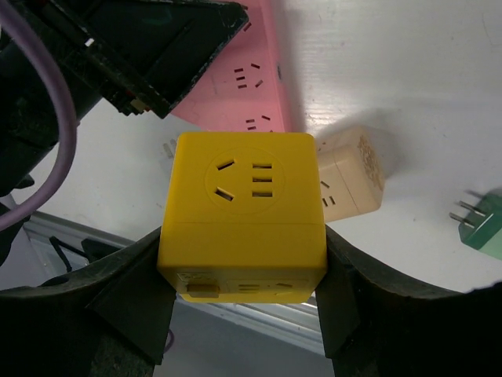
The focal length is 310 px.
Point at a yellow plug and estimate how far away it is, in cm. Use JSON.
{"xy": [243, 237], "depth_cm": 10.5}
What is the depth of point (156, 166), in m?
0.389
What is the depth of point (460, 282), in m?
0.288
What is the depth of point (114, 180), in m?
0.439
